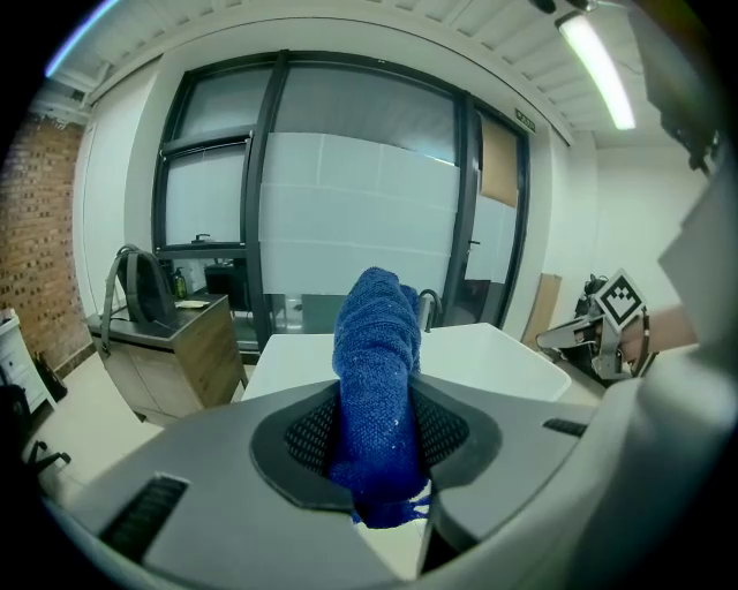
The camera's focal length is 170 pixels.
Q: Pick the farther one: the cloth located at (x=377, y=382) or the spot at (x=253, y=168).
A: The more distant is the spot at (x=253, y=168).
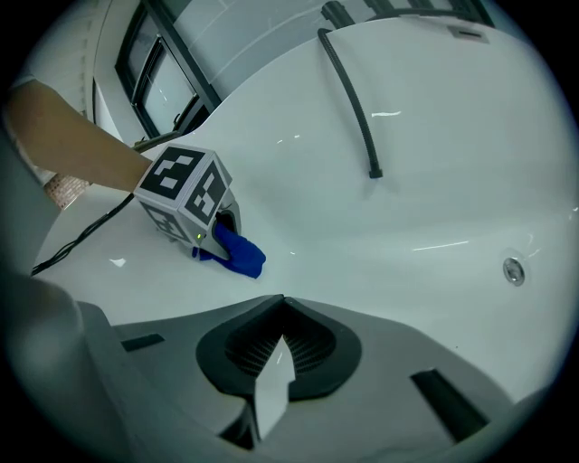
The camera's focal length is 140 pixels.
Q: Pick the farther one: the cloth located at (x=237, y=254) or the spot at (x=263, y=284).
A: The more distant is the spot at (x=263, y=284).
